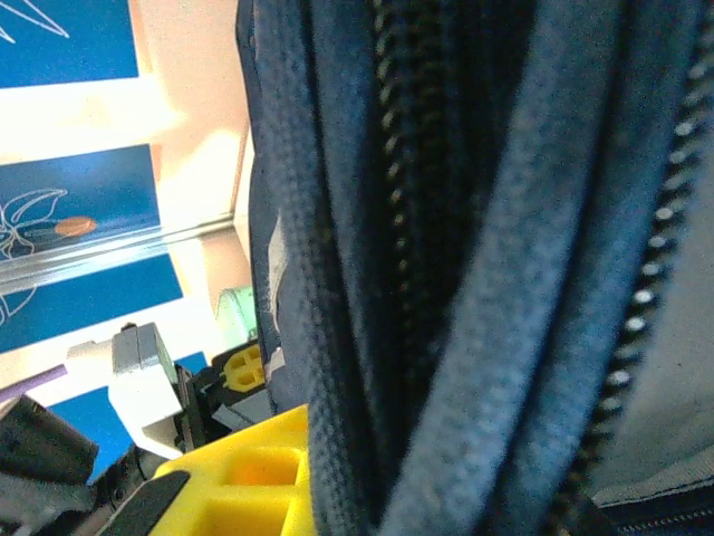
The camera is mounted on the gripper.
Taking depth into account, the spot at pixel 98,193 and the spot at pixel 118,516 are 741 millimeters apart.
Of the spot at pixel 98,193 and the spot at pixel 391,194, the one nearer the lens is the spot at pixel 391,194.
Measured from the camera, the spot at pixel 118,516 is 54 millimeters away.
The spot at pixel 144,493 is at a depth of 59 millimeters.
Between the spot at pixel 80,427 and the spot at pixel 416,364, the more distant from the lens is the spot at pixel 80,427.
